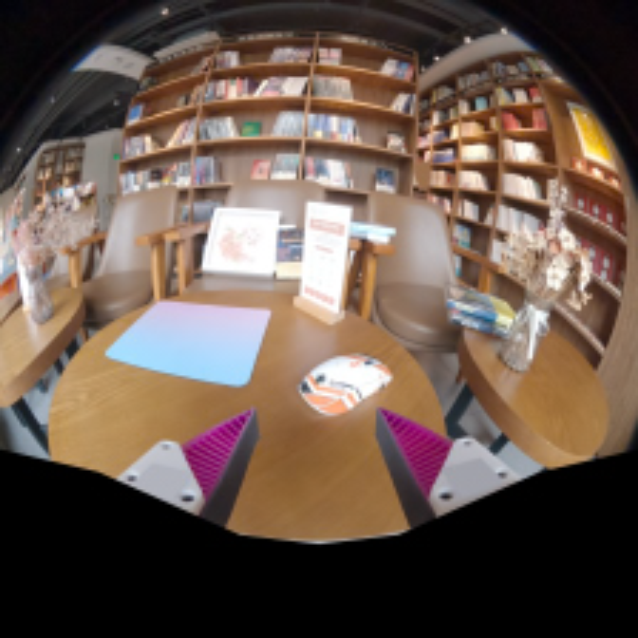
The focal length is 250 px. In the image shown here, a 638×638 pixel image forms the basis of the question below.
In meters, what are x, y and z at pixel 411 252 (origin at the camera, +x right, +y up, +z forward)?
(0.417, 0.298, 1.048)

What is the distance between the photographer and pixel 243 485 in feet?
0.603

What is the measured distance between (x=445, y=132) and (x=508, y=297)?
2.412 m

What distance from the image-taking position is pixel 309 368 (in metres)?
0.346

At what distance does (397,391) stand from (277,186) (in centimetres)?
99.3

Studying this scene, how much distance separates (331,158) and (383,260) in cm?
131.5

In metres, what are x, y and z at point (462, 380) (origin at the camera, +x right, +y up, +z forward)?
(0.771, -0.334, 1.151)

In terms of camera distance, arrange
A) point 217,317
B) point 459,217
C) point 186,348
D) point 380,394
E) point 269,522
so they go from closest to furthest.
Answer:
1. point 269,522
2. point 380,394
3. point 186,348
4. point 217,317
5. point 459,217

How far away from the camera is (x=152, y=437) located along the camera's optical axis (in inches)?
7.98

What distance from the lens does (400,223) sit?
40.22 inches

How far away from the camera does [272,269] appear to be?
93.7 cm

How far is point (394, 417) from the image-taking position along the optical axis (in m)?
0.136

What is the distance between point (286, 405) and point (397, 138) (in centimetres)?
208.6

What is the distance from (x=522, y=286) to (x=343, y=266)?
7.289 ft

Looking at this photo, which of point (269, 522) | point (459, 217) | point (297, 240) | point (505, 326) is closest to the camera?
point (269, 522)

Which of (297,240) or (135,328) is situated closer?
(135,328)

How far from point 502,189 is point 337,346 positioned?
2.420m

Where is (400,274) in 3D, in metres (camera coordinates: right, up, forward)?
(0.359, 0.191, 1.056)

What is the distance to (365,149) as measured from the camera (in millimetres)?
1588

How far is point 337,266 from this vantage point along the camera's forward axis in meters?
0.429

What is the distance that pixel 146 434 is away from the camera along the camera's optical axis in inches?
8.00

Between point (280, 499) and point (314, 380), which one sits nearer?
point (280, 499)

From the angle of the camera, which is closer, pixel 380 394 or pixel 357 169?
pixel 380 394
